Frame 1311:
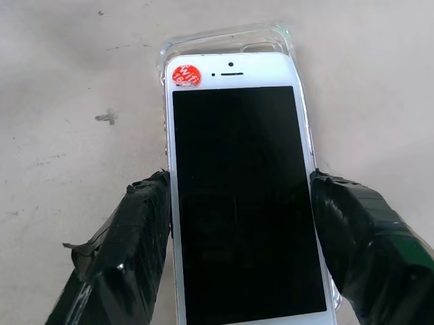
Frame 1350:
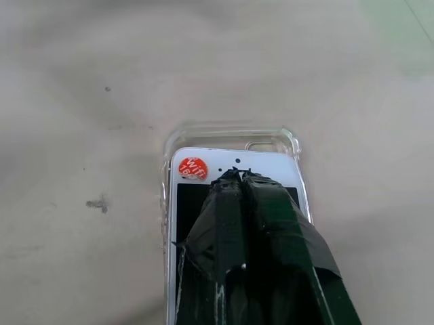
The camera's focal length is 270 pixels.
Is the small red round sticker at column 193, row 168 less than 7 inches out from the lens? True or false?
True
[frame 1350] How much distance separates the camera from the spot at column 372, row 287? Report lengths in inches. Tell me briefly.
3.9 inches from the camera.
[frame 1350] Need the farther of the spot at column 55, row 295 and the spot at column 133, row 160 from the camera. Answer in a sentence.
The spot at column 133, row 160 is the more distant one.
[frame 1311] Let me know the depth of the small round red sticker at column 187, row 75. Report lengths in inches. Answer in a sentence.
The depth is 4.2 inches.
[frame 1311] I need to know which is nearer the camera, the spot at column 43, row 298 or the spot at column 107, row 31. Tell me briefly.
Should be the spot at column 43, row 298.
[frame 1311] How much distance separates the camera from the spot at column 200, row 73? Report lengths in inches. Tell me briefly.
Maybe 4.2 inches.
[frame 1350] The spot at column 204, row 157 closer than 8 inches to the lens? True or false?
True
